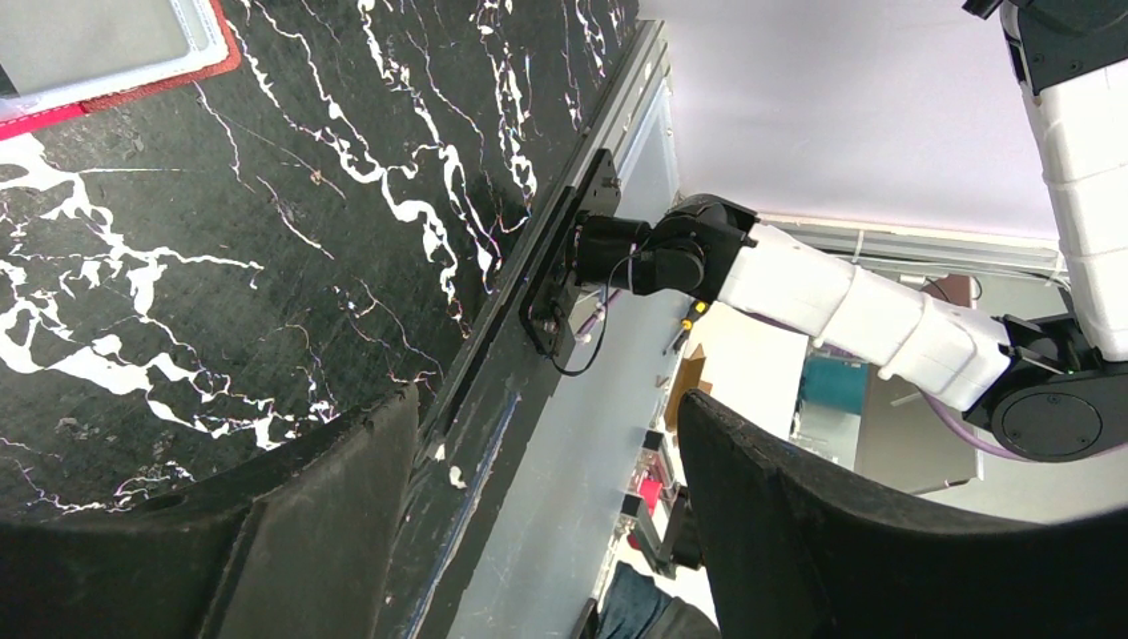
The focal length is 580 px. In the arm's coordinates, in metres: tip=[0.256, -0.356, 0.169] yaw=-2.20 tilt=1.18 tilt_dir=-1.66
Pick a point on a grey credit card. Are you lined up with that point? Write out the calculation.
Grey credit card: pixel (72, 40)
Where the gripper would land if lowered straight down: (172, 305)
Offset right in the picture: about -0.018 m
Offset up in the picture: about 0.086 m
Picture right, in the arm's axes = (cos(yaw), sin(yaw)) = (cos(-2.20), sin(-2.20)) = (-0.589, -0.808)
Picture up, in the arm's axes = (-sin(yaw), cos(yaw)) = (0.808, -0.589)
Move = offset right * picture right + offset up * picture up = -0.018 * (-0.589, -0.808) + 0.086 * (0.808, -0.589) = (0.080, -0.036) m
Target = tip + move = (0.256, -0.356) + (0.080, -0.036) = (0.336, -0.392) m
Length of the move = sqrt(0.080^2 + (-0.036)^2) = 0.088 m
Lined up (within 0.02 m)? 0.088 >= 0.02, so no
